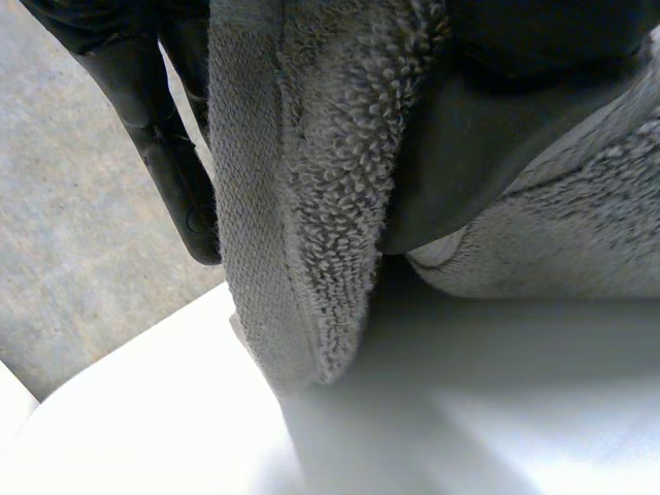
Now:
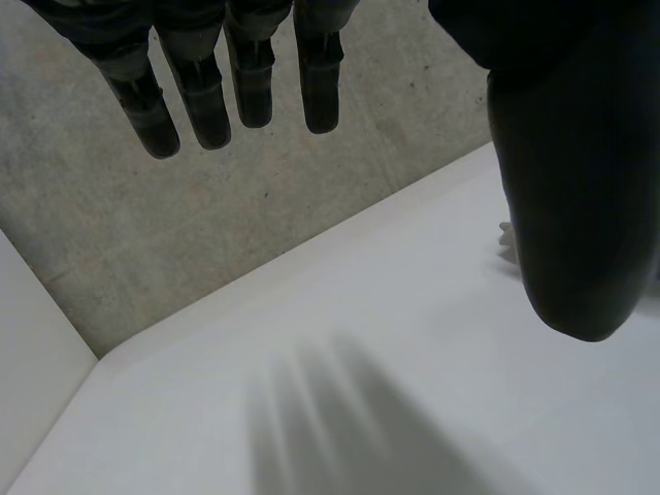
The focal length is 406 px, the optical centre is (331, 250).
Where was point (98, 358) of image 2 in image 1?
[40, 401]
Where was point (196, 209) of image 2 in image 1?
[149, 223]
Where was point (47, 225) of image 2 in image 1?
out of view
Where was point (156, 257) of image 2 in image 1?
[105, 278]
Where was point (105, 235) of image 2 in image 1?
[43, 257]
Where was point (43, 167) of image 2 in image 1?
out of view
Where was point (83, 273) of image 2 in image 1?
[16, 303]
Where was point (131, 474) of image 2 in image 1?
out of view
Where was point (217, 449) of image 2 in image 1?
out of view
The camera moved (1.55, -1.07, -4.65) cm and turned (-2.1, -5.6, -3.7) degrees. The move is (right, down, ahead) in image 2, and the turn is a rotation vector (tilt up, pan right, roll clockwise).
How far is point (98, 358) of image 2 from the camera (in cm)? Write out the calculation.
Match in image 1: (40, 401)
Lens distortion: small
Corrected for the turn = (40, 401) rotated by (2.1, 5.6, 3.7) degrees = (91, 359)
Parallax in x = 91 - 98 = -7 px, too small to triangulate
Estimated depth: about 64.6 cm
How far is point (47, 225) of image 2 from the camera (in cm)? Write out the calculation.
Match in image 1: out of view, so can't triangulate
Estimated depth: about 59.5 cm
